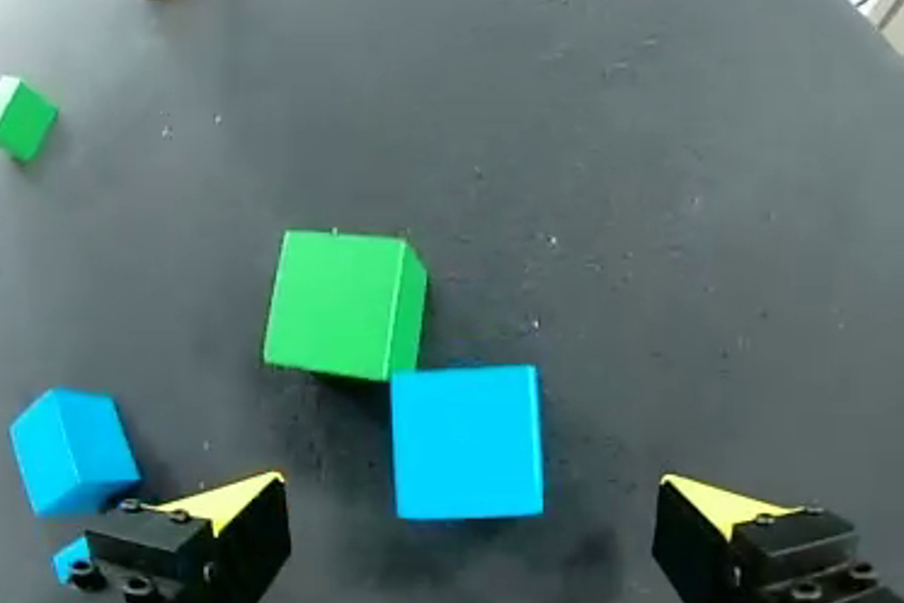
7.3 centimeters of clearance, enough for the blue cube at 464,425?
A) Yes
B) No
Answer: A
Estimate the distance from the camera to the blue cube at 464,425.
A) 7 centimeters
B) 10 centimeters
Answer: B
